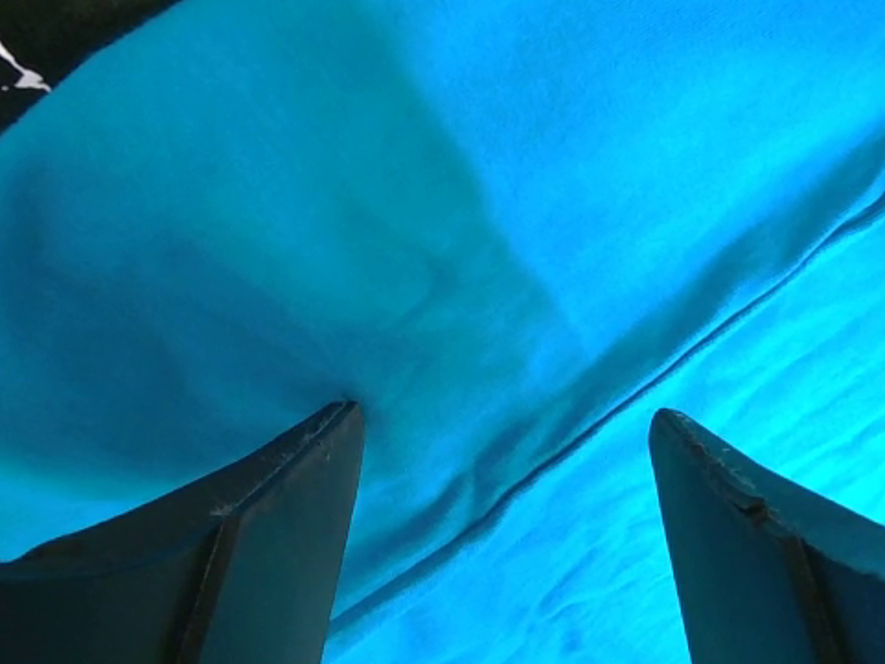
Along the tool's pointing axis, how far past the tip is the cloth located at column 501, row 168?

0.032 meters

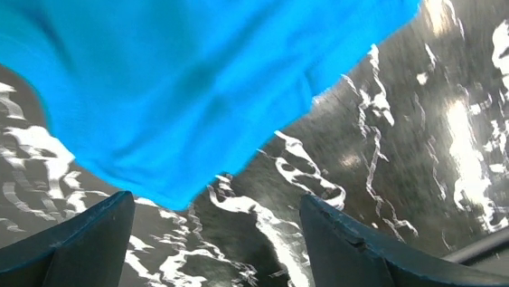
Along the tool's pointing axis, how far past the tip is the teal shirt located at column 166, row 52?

0.079 meters

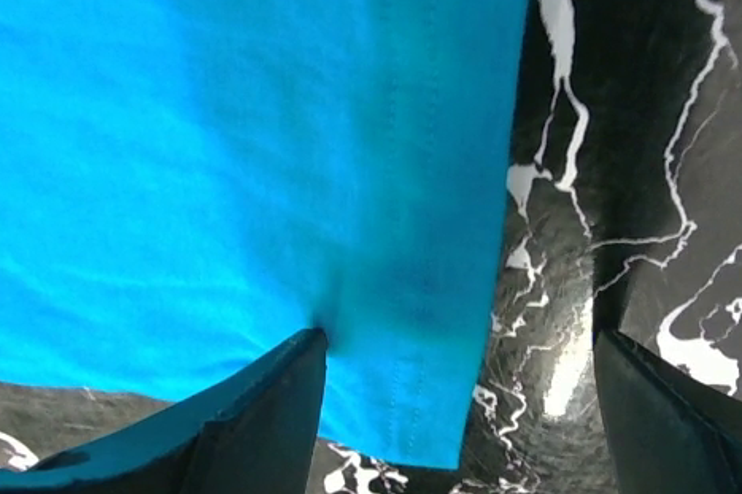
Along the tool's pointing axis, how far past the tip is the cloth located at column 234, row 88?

0.012 meters

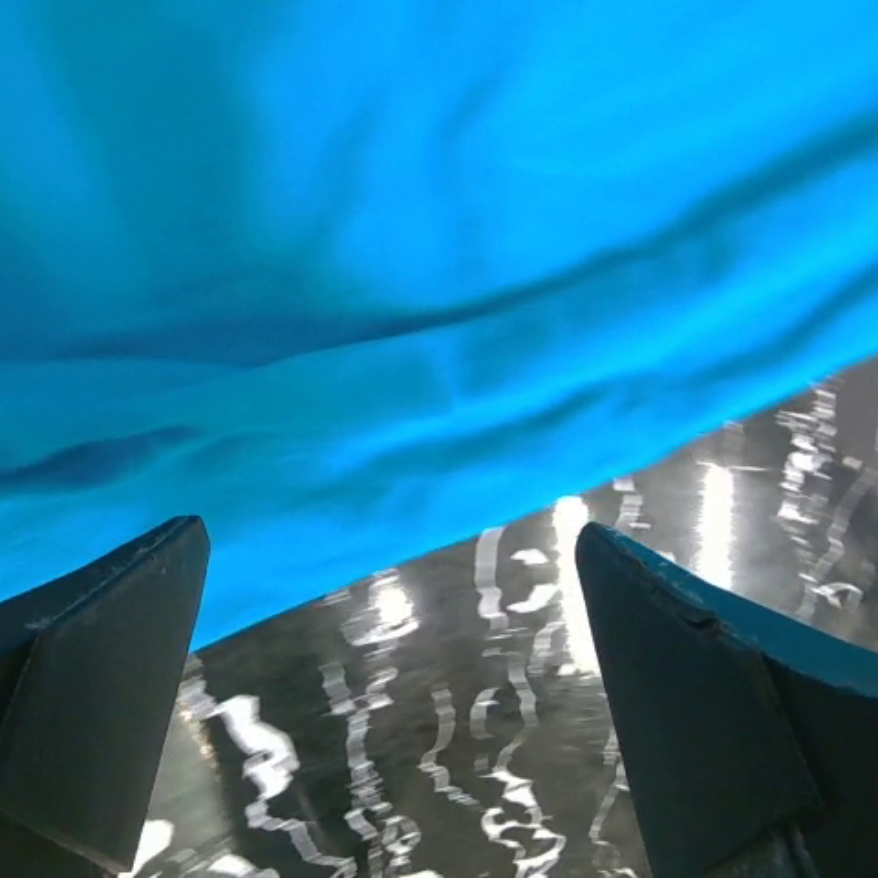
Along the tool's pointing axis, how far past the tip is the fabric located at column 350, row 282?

0.060 meters

